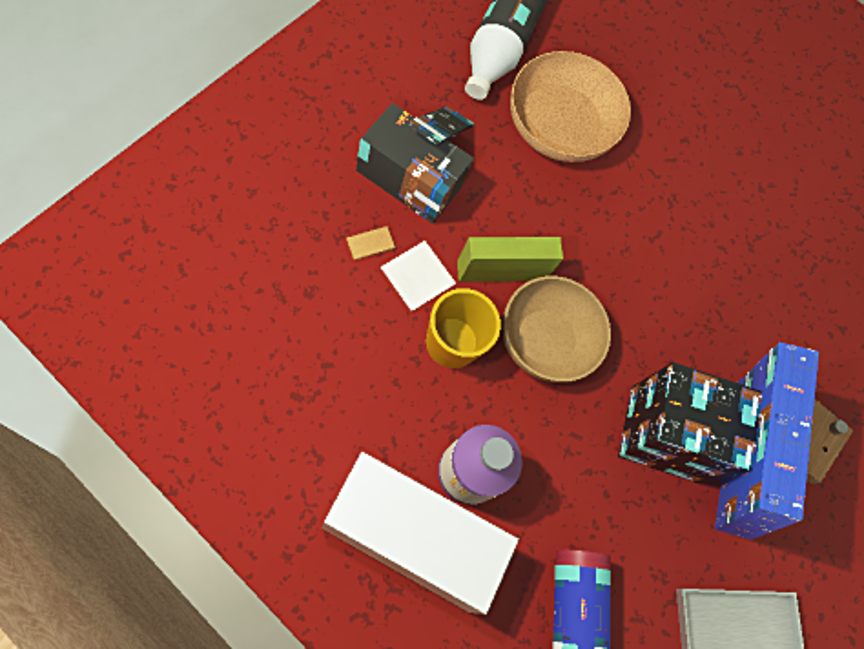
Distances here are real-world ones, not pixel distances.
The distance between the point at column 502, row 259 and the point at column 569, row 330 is 134 mm.
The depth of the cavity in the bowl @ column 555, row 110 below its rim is 43 mm.
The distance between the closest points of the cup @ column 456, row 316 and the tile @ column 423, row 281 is 26 mm.
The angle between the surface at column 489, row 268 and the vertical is 0°.
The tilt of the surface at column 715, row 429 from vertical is 90°.
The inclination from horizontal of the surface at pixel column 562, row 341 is 0°.
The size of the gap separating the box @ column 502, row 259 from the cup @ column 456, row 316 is 39 mm.
